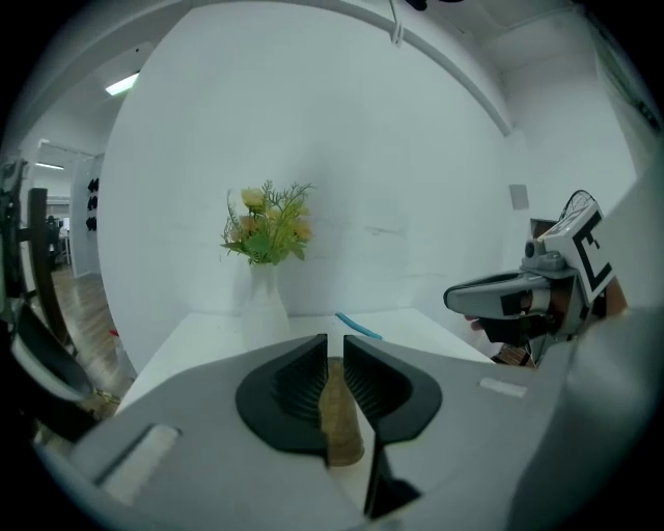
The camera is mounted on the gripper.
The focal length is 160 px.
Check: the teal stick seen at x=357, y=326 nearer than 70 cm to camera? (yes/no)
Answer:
yes
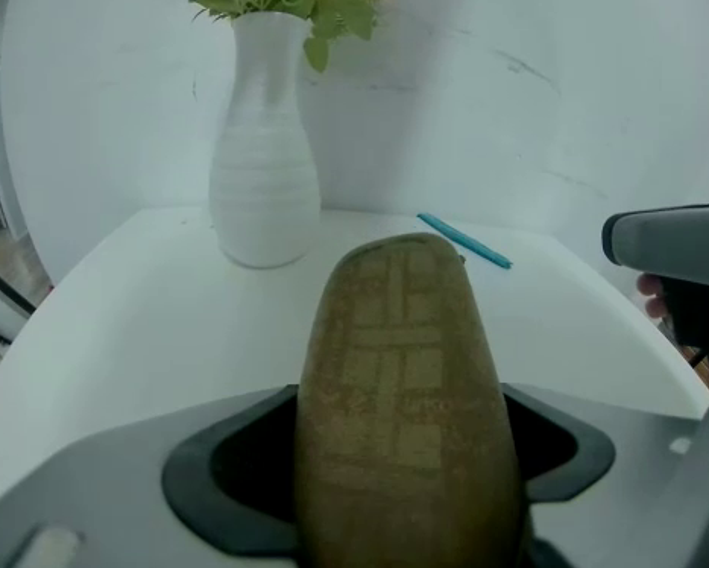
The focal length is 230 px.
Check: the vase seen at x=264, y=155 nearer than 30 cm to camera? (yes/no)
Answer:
yes
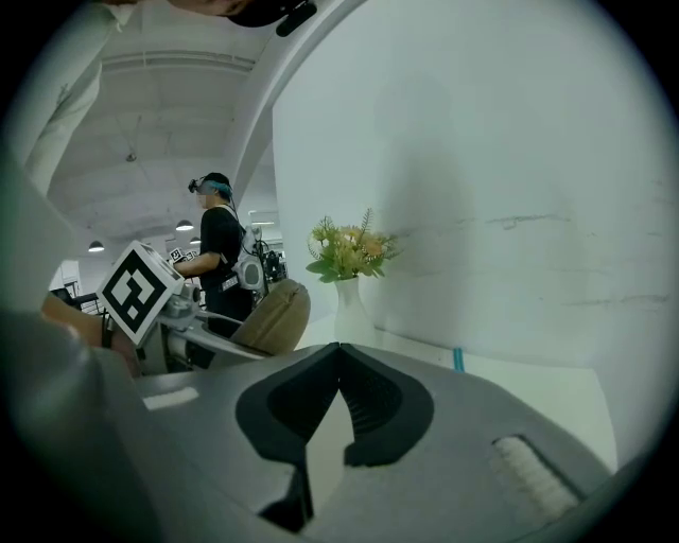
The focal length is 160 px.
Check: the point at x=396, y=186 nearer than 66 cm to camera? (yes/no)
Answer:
yes
